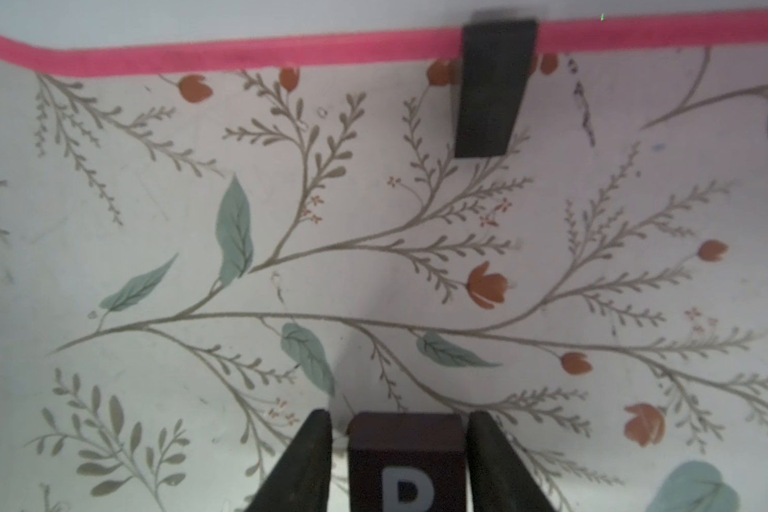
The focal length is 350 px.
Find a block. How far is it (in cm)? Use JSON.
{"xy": [405, 449], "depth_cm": 8.4}
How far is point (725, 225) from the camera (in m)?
0.090
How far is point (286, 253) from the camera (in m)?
0.100
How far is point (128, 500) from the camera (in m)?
0.110
